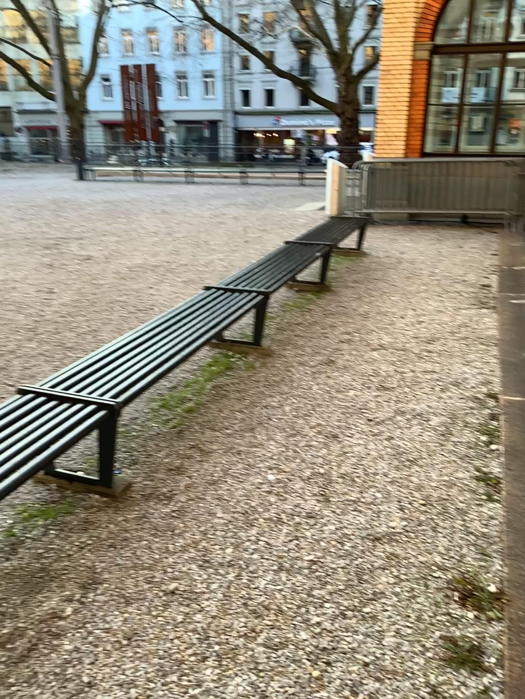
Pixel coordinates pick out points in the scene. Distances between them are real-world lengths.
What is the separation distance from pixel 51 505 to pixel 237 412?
1.22m

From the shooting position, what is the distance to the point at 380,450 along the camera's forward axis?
3.07 metres

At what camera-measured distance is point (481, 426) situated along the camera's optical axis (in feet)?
11.0

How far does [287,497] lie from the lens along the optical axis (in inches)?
106

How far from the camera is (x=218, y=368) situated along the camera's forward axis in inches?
163

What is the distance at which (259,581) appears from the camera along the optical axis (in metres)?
2.17

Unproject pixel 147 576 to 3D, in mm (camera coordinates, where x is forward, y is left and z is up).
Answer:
(2205, 433, -893)

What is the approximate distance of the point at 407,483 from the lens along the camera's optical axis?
2.79m

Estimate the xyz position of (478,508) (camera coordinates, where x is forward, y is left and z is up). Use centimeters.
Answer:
(261, -98, -75)

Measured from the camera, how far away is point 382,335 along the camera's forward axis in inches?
188

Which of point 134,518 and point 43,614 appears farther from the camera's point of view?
point 134,518

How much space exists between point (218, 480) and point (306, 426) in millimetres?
713

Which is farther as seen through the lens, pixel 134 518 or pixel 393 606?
pixel 134 518

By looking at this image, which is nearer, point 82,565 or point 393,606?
point 393,606

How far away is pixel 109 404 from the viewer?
2.67 m

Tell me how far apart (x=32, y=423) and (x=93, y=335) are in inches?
91.1

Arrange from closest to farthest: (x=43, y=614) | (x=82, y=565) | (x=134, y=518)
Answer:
(x=43, y=614)
(x=82, y=565)
(x=134, y=518)

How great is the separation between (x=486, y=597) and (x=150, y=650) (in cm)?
120

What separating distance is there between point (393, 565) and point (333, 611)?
14.1 inches

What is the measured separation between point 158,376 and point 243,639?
91.1 inches

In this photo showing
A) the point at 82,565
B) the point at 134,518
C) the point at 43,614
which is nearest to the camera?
the point at 43,614

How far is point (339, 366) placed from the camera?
4176 mm

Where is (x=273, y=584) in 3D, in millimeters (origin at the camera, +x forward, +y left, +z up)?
(2158, -45, -904)
